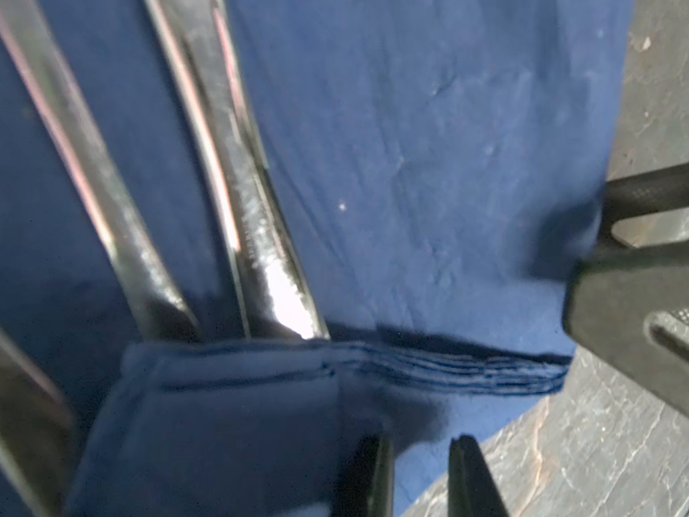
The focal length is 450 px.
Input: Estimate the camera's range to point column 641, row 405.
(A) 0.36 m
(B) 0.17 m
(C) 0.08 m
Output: (B) 0.17 m
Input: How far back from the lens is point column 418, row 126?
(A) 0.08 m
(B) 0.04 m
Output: (A) 0.08 m
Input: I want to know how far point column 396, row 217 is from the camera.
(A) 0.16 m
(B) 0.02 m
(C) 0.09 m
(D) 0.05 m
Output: (C) 0.09 m
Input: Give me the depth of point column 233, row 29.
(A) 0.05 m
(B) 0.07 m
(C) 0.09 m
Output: (B) 0.07 m
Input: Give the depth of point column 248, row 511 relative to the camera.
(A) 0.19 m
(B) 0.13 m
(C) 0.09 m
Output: (C) 0.09 m
